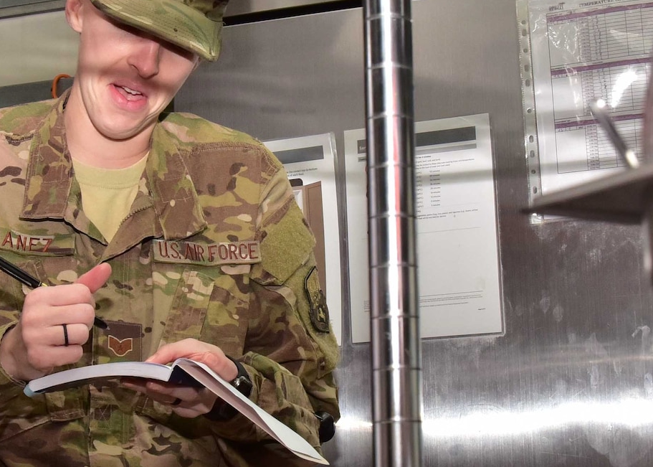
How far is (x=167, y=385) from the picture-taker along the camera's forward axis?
4.42 feet

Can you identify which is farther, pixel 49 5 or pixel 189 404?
pixel 49 5

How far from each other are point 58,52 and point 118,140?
3.42 ft

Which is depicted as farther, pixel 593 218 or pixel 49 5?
pixel 49 5

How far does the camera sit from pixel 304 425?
5.22 feet

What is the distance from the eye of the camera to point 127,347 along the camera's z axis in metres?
1.62

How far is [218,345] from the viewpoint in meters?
1.68

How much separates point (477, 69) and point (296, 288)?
0.54 metres

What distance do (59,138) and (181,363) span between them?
0.77m

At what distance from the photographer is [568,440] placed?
199 cm

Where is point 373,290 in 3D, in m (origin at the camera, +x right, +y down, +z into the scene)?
(0.03, 0.04, 0.80)

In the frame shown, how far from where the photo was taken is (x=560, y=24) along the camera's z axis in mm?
2059

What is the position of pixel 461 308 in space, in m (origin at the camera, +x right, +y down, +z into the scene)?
(0.22, 0.12, 2.06)

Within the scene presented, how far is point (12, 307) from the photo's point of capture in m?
1.61

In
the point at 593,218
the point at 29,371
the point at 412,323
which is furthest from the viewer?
the point at 29,371

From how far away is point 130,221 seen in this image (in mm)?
1686

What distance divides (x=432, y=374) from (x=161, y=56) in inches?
27.6

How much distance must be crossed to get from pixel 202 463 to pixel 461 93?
2.66 feet

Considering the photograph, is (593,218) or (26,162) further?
(26,162)

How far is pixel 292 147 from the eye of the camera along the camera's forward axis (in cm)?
220

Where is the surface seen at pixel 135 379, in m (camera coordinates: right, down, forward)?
(-0.21, 0.16, 1.41)

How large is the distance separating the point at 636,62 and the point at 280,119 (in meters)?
0.59

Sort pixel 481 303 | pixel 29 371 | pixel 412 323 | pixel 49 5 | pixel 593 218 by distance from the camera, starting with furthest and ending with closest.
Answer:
pixel 49 5 → pixel 481 303 → pixel 29 371 → pixel 412 323 → pixel 593 218
